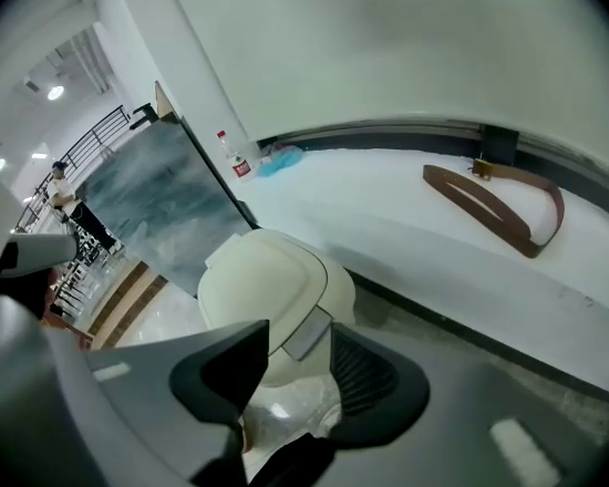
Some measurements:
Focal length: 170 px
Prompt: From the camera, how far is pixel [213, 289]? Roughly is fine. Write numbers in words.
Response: Twenty-seven centimetres

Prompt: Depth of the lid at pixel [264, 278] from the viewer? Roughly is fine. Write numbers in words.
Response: Twenty-five centimetres

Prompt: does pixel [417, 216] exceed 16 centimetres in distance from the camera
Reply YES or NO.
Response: YES

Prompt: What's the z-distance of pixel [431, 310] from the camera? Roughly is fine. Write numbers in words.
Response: Forty centimetres

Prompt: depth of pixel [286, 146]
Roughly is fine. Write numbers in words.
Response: Sixty-eight centimetres

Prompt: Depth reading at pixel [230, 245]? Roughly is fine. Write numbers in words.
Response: Thirty-five centimetres

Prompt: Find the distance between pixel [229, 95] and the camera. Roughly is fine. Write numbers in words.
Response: Fifty-four centimetres

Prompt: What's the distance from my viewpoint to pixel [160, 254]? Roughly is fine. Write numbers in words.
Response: Sixty centimetres

